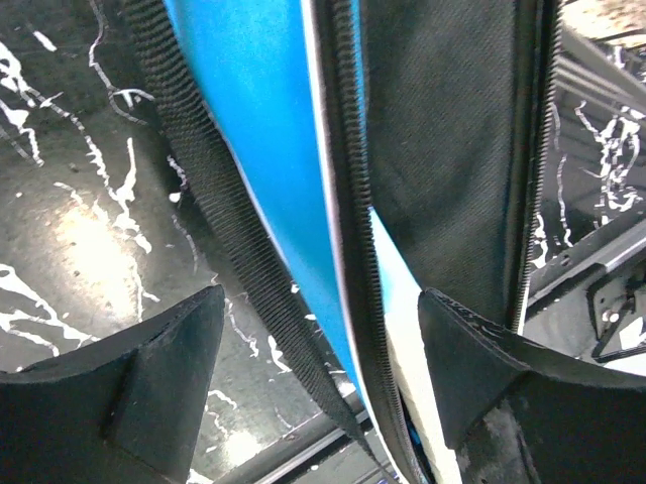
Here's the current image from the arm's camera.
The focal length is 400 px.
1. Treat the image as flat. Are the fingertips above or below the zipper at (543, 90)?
below
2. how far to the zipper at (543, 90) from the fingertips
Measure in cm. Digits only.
10.5
